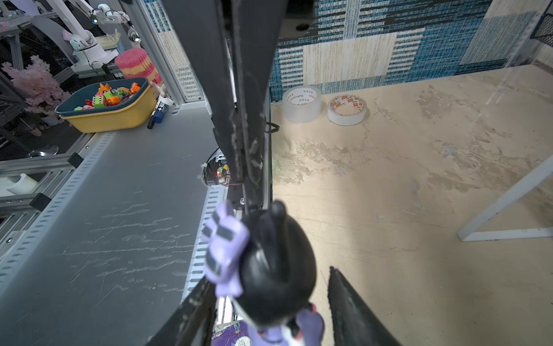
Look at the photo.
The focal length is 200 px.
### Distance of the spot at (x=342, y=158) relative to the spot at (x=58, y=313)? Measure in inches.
approximately 21.2 in

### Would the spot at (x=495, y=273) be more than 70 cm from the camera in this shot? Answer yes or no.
no

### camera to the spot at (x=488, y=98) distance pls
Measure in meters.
approximately 0.472 m

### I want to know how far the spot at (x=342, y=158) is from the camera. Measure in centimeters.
approximately 41.9 cm

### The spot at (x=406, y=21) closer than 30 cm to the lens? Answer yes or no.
no

